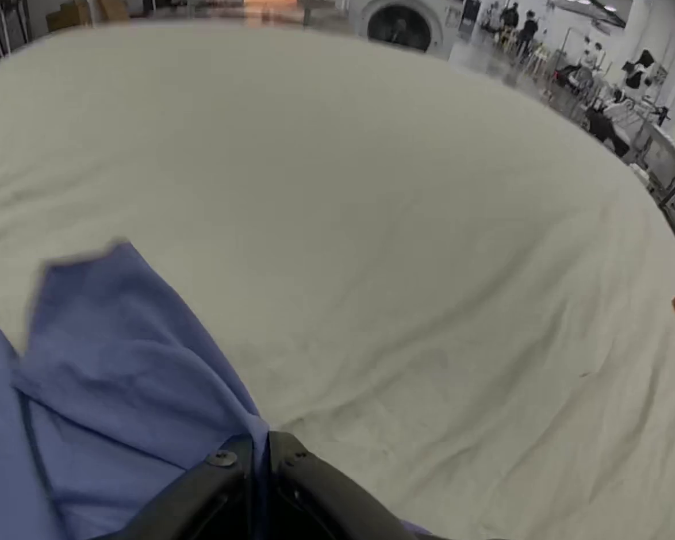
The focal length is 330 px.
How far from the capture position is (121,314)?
11.4cm

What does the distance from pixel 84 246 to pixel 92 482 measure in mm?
165

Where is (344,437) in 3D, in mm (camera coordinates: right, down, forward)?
(6, 81, 146)

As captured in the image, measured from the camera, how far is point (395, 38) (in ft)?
5.254

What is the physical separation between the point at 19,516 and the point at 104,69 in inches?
25.03

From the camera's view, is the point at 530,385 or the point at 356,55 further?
the point at 356,55

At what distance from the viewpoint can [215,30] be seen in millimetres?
606

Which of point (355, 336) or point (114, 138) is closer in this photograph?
point (355, 336)

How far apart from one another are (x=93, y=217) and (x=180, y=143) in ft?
0.373

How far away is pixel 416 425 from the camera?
6.17 inches

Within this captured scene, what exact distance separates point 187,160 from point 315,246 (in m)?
0.143

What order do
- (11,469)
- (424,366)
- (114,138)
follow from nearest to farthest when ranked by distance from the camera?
1. (11,469)
2. (424,366)
3. (114,138)

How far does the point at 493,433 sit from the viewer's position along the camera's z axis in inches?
6.36

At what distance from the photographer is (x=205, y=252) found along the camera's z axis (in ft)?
0.643

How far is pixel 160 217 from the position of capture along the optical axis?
0.206m

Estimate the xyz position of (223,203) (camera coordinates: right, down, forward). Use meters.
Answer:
(-0.081, -0.050, 0.226)

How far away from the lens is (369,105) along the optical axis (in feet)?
1.266

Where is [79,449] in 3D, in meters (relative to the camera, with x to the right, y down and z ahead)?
(-0.095, 0.068, 0.083)

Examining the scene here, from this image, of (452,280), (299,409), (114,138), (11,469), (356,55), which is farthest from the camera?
(356,55)

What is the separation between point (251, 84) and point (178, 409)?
0.410 meters

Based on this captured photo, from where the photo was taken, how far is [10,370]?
0.281ft

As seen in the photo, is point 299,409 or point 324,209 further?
point 324,209

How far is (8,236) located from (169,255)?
155 mm
